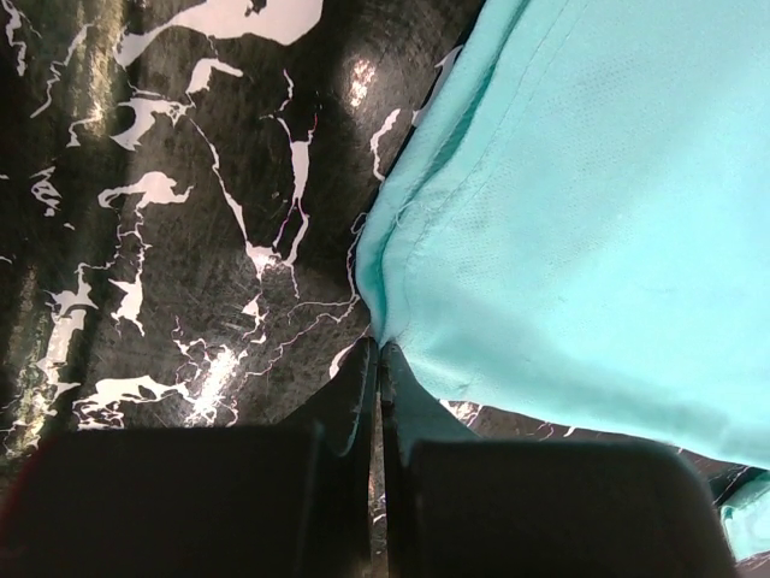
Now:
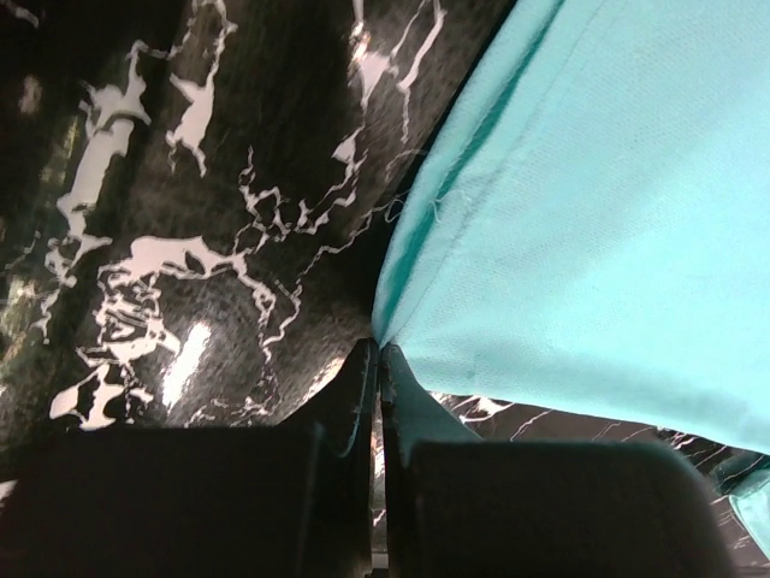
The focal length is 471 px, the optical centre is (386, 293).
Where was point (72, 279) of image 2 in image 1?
[54, 411]
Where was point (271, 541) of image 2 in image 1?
on the gripper
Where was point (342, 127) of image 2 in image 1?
[245, 294]
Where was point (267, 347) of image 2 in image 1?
hidden
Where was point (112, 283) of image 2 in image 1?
[85, 411]
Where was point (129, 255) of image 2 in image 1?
[95, 392]
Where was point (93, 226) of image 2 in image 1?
[65, 376]
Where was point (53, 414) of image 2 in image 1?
hidden
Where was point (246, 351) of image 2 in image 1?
hidden
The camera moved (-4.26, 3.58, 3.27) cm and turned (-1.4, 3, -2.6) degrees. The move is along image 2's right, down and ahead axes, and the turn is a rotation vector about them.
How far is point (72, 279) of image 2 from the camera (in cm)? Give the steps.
Match in image 1: (54, 411)
Lens distortion: small
With the camera's turn undone = (54, 411) rotated by (1.4, -3, 2.6) degrees = (13, 387)
Shift in y = 387 - 279 = 108 px
Pixels from centre = 387 - 293 = 94 px
Depth = (focal length * move down - pixels from centre * move ahead) / shift = (471 * 3.58 - 94 * 3.27) / 108 = (1686.18 - 307.38) / 108 = 1378.8 / 108 = 12.8 cm
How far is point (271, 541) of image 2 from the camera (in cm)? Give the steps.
Match in image 1: it moves with the camera, so can't triangulate
Estimated depth: about 3.2 cm
